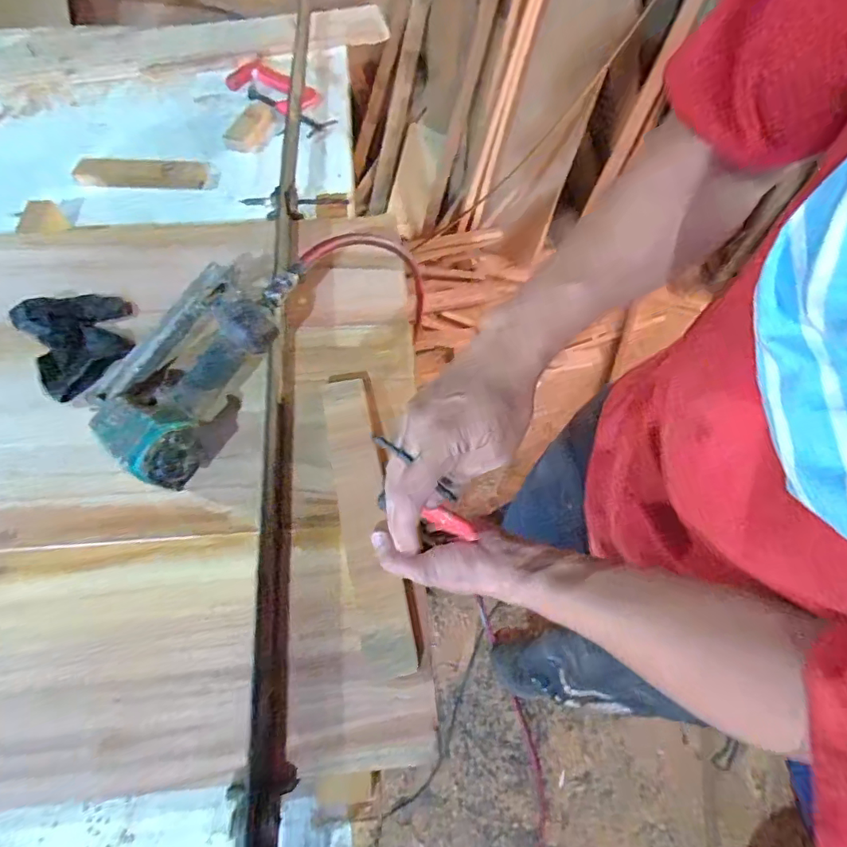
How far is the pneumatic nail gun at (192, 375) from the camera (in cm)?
51.6
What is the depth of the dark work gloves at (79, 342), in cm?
56.6
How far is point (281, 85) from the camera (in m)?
0.891
